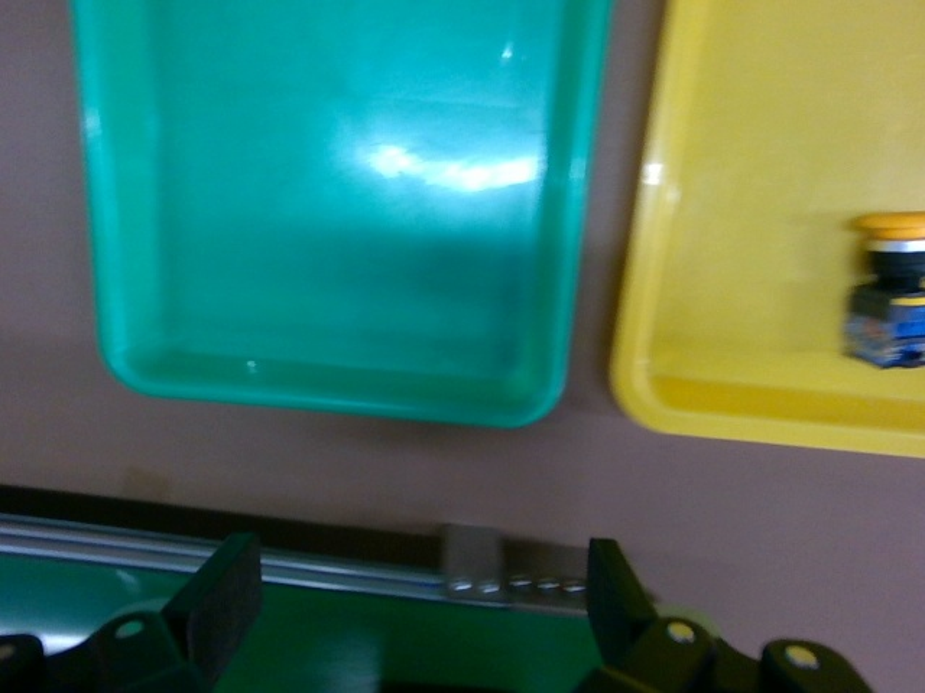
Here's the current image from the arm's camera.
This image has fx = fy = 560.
Q: How much must you move, and which ways, to put your fingers on the trays at (419,332)?
A: Left: 1.4 cm, up: 5.0 cm and forward: 16.2 cm
